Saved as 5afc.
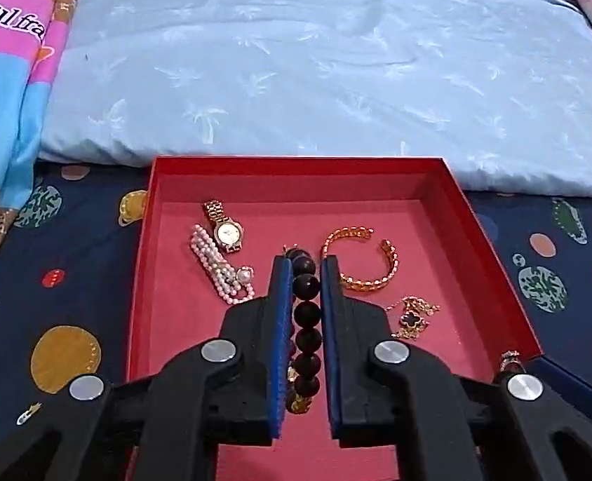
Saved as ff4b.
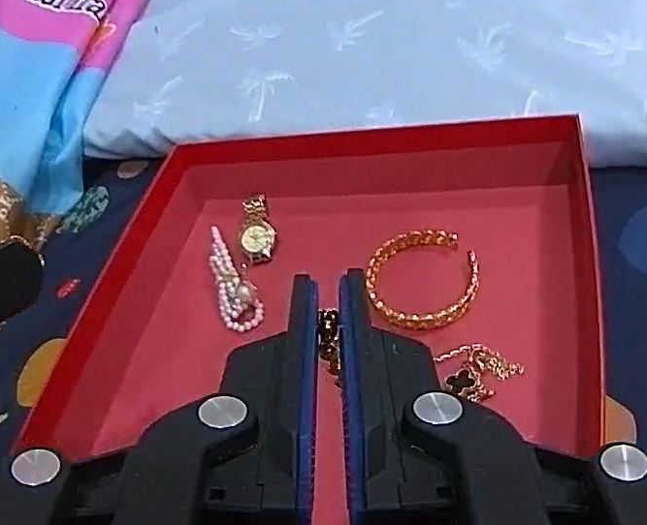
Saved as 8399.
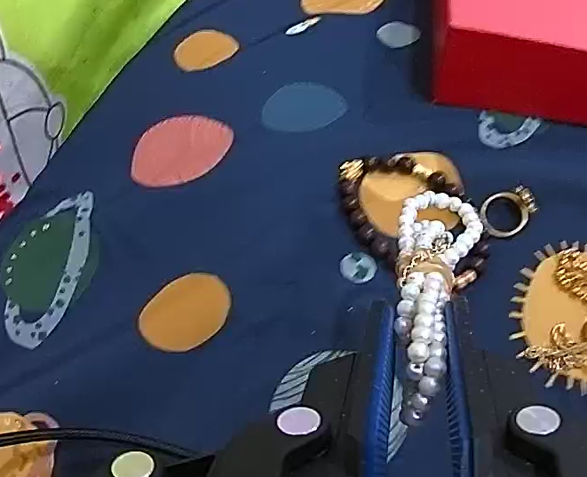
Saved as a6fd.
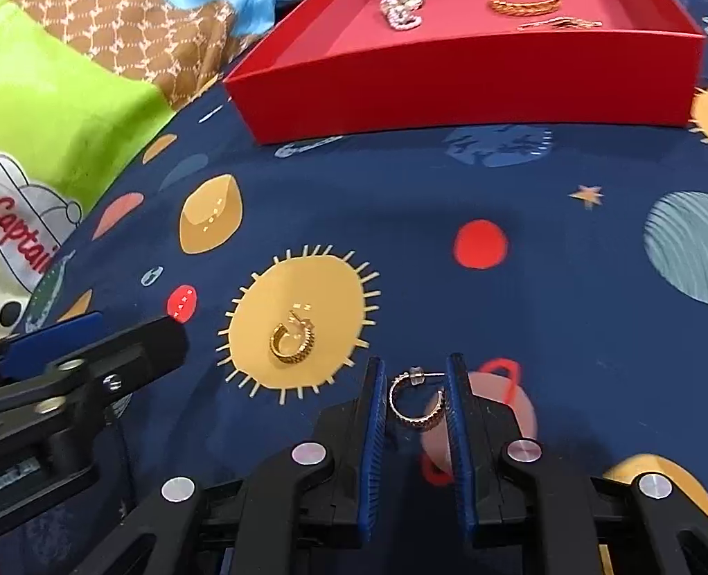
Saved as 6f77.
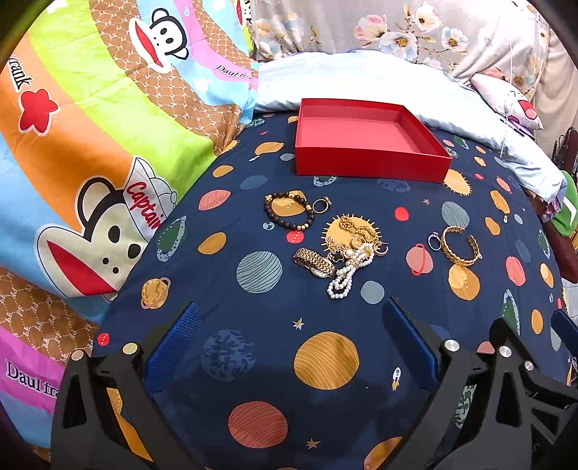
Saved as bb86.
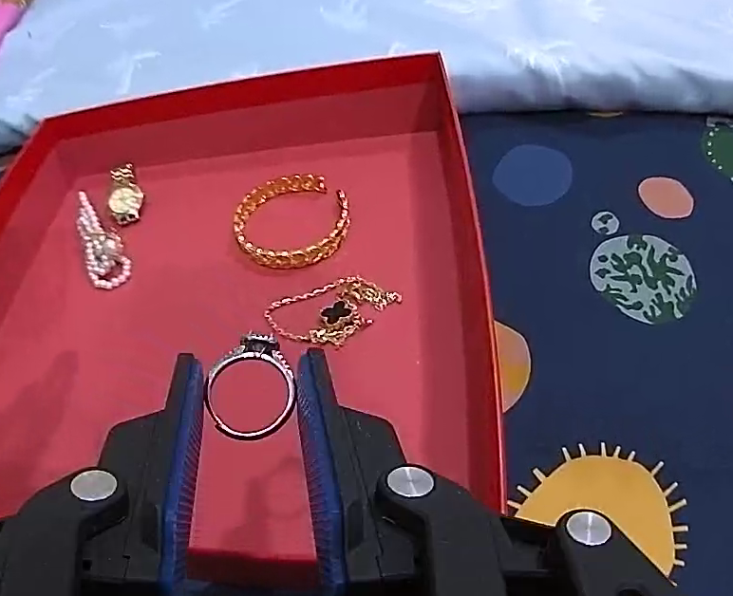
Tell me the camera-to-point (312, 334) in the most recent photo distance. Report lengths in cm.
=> roughly 24.1 cm
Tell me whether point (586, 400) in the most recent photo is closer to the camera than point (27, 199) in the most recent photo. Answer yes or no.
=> yes
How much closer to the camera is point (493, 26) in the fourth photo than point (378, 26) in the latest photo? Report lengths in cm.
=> 8.2 cm
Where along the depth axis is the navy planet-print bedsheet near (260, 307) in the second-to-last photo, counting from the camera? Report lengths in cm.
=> roughly 20.0 cm
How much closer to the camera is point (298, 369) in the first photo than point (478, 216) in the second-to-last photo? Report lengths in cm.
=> 12.2 cm
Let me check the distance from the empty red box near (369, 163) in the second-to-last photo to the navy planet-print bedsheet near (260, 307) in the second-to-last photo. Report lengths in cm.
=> roughly 23.2 cm
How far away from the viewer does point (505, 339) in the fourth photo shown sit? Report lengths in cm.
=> roughly 13.2 cm
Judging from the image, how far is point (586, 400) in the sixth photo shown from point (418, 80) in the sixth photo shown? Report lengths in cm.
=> roughly 18.0 cm
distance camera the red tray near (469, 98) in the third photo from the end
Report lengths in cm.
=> roughly 17.8 cm
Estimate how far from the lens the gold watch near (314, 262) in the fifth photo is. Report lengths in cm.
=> roughly 21.4 cm
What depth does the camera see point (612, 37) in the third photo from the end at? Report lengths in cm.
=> roughly 12.6 cm
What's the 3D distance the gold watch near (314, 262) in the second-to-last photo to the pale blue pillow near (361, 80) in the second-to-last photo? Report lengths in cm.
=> roughly 69.3 cm
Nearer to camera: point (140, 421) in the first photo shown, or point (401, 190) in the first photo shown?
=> point (140, 421) in the first photo shown
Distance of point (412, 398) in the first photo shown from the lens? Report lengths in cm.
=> roughly 7.2 cm
